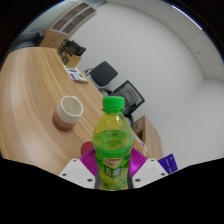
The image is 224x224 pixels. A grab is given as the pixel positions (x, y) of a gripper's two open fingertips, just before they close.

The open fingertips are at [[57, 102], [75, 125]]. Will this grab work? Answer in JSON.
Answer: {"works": true}

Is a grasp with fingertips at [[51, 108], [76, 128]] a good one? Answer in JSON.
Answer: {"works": false, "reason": "slips"}

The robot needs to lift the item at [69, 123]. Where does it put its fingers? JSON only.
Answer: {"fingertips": [[56, 103], [79, 120]]}

